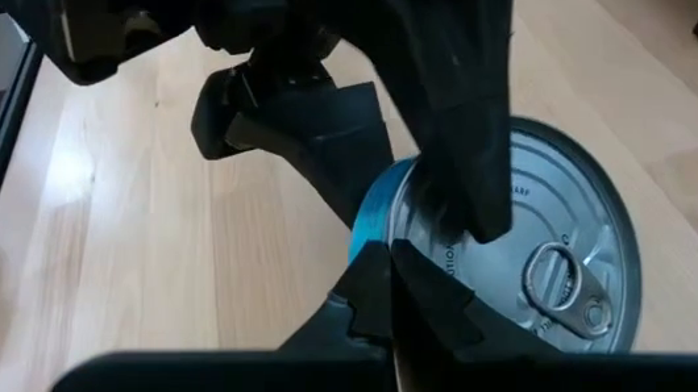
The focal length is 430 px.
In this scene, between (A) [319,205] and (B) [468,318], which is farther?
(A) [319,205]

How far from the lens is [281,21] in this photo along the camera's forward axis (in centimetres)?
13.3

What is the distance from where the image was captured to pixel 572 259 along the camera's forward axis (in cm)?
12.1

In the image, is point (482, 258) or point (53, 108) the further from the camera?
point (53, 108)

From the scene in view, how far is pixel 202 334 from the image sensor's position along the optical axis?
0.230 metres

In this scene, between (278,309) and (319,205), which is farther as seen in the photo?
(319,205)

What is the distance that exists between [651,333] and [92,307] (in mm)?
291

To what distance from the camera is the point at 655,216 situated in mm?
200

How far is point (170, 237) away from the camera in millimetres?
271

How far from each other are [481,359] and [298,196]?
217 mm

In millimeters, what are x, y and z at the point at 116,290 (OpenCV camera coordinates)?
(-141, 57, 260)

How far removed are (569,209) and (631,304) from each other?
34 mm

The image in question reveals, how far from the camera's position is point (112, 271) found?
0.882 ft

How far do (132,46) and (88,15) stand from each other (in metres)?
0.021

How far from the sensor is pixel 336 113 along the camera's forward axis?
16.0cm

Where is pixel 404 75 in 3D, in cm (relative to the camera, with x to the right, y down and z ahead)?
(1.3, -2.8, 9.9)

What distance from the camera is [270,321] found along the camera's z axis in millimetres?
224

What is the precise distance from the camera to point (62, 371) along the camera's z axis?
0.789 ft

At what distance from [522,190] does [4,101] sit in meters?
0.494

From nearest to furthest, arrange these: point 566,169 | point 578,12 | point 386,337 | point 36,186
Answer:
point 386,337 → point 566,169 → point 578,12 → point 36,186

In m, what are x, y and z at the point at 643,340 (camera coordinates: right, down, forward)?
(0.120, 0.059, 0.176)

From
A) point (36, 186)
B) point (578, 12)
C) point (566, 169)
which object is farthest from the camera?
point (36, 186)

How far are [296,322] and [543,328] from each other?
133mm
